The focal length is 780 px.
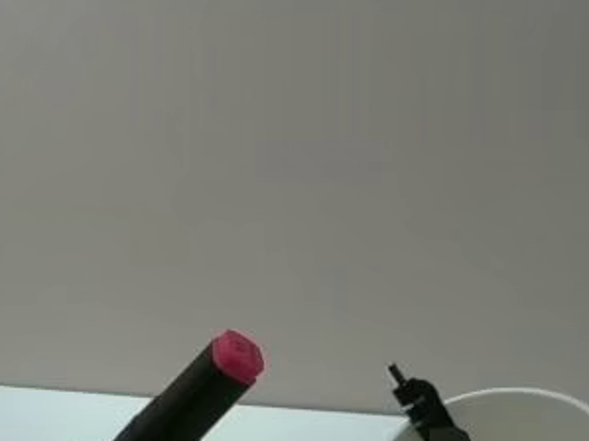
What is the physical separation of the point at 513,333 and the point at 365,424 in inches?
5.07

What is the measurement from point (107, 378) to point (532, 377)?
0.364m

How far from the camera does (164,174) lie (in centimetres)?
51.1

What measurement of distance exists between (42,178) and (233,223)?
16.9 centimetres

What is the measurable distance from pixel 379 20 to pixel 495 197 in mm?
108

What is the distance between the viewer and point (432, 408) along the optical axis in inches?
12.16

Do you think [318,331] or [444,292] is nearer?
[444,292]

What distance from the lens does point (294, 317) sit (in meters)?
0.515

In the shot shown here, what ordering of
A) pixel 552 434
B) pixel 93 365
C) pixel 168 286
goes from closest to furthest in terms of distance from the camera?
1. pixel 552 434
2. pixel 168 286
3. pixel 93 365

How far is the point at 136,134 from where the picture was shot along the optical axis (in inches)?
19.92

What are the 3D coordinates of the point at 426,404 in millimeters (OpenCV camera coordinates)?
(52, 73, 309)

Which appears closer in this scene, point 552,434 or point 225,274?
point 552,434

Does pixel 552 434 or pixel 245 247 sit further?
pixel 245 247

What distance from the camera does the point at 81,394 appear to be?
2.160 ft

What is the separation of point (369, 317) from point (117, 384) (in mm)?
269

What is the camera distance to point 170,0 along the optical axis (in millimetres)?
445

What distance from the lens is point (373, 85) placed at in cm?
41.0

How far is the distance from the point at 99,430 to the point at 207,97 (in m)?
0.295

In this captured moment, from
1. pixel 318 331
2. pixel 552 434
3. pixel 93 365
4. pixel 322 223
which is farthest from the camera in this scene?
pixel 93 365

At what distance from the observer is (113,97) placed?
1.639 ft

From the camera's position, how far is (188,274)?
54.5 centimetres

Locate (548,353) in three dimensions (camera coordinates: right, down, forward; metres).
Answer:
(0.140, 0.074, 0.436)

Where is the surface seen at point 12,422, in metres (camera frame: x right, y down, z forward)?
(-0.245, 0.176, 0.657)
